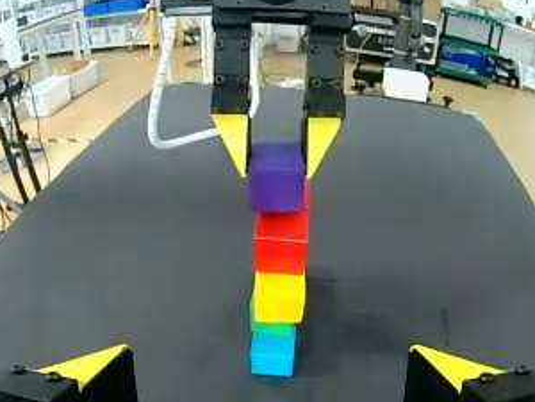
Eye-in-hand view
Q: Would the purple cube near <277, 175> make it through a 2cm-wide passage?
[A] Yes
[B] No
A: B
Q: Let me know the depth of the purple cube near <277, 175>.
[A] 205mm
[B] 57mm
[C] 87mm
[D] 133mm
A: A
